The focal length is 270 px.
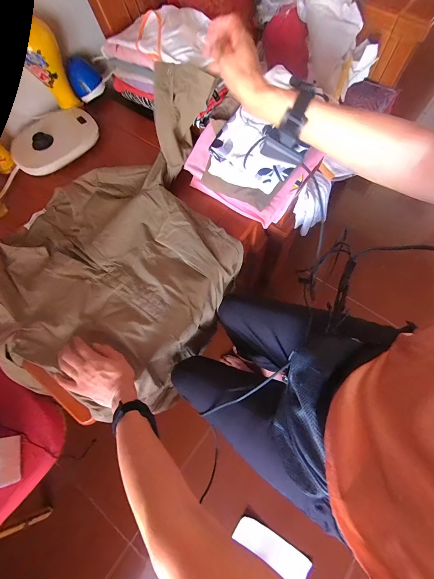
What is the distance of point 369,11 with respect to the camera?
0.77 meters

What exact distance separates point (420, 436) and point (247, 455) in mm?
389

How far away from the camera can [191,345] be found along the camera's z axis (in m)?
0.72

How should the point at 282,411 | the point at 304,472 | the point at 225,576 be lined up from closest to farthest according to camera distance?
the point at 225,576
the point at 304,472
the point at 282,411

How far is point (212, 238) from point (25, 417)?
60.3 centimetres

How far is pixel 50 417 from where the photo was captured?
2.096 ft

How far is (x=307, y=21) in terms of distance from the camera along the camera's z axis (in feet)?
2.44

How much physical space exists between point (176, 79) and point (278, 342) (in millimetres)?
584

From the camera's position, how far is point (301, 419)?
40.9cm

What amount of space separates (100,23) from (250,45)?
21.08 inches

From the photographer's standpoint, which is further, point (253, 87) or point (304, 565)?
point (304, 565)

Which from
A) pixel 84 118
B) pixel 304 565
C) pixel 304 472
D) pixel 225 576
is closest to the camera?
pixel 225 576

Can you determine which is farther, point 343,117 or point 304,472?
point 304,472

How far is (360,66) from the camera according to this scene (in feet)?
2.77

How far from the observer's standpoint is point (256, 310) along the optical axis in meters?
0.62

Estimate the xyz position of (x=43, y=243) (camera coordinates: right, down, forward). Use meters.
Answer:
(-0.392, -0.104, 0.601)

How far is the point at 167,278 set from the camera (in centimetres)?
55.3

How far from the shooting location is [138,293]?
21.72 inches

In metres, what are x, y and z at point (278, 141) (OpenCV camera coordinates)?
(0.098, -0.236, 0.424)

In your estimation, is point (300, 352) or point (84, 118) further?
point (84, 118)

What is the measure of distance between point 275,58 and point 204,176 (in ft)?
1.81

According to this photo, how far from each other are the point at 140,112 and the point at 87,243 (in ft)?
1.36

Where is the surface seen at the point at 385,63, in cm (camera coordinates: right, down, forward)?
(56.5, -75.7, 88.9)
